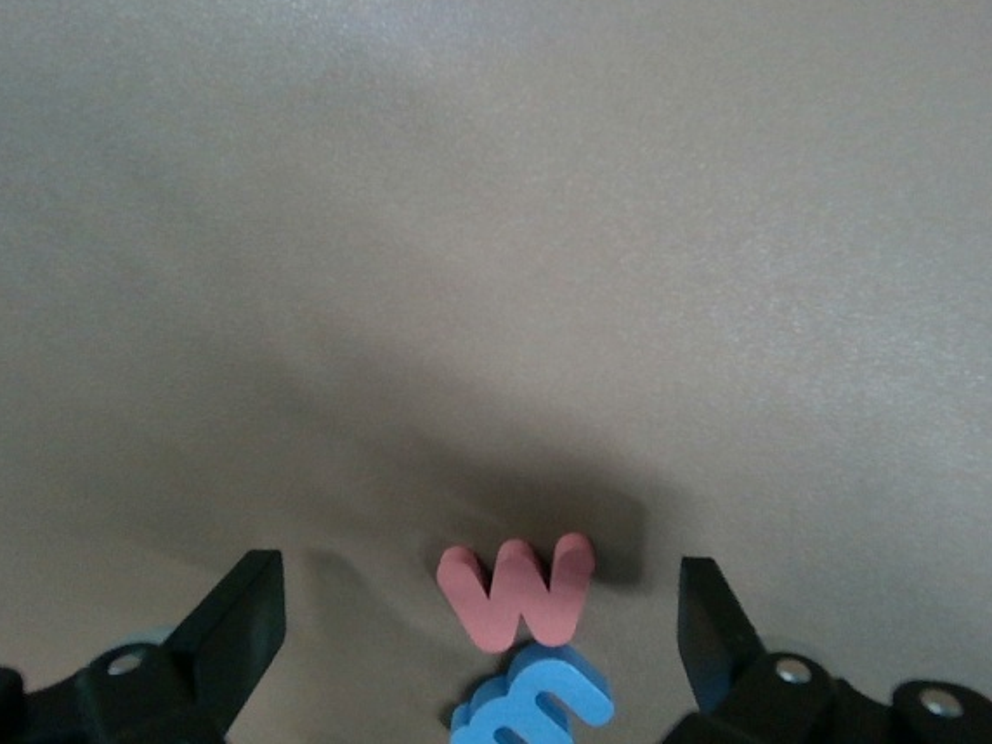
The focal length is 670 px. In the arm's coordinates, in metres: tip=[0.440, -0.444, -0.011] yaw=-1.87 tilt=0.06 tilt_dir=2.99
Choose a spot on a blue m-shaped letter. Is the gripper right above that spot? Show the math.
Blue m-shaped letter: pixel (514, 701)
Where the gripper would land: (483, 589)
Error right in the picture ≈ 0.007 m
Error up in the picture ≈ -0.024 m
Picture right, in the arm's axes = (cos(yaw), sin(yaw)) = (cos(-1.87), sin(-1.87)) = (-0.295, -0.956)
Picture up, in the arm's axes = (-sin(yaw), cos(yaw)) = (0.956, -0.295)
Move = error right × picture right + error up × picture up = 0.007 × (-0.295, -0.956) + (-0.024) × (0.956, -0.295) = (-0.025, 0.000) m
New position = tip + move = (0.440, -0.444) + (-0.025, 0.000) = (0.415, -0.444) m
Length of the move = √((-0.025)² + 0.000²) = 0.025 m
Lined up (within 0.02 m)? 0.025 ≥ 0.02, so no
